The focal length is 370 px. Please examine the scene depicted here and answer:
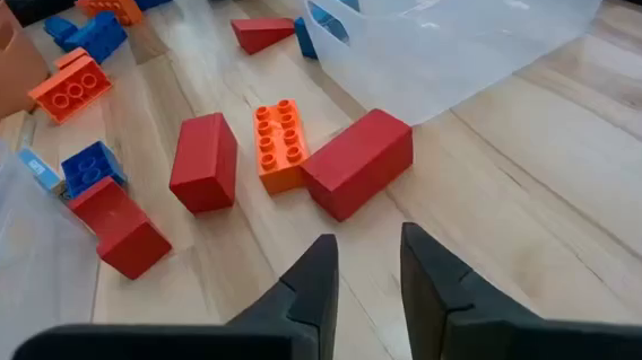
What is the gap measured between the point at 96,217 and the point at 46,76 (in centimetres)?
29.2

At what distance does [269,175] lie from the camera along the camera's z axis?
221mm

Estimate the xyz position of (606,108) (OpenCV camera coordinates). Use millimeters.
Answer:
(169, -42, 218)

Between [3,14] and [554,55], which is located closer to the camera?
[554,55]

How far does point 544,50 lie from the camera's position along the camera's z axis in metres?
0.256

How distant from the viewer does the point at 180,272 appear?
0.210 metres

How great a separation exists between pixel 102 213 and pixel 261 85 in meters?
0.158

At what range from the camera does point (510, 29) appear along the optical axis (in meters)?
0.229

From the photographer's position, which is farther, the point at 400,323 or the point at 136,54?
the point at 136,54

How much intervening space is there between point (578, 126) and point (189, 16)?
1.360 ft

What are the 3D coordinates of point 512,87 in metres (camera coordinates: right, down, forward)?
(0.127, -0.062, 0.246)

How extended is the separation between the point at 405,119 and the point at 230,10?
0.945 ft

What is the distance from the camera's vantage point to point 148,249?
21.2cm

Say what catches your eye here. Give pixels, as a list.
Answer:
- clear bin (461, 28)
- blue block (306, 40)

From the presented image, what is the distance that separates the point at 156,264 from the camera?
0.714 ft

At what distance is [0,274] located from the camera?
0.239 meters

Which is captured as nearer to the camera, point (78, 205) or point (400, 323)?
point (400, 323)

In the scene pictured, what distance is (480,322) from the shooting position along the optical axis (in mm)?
62
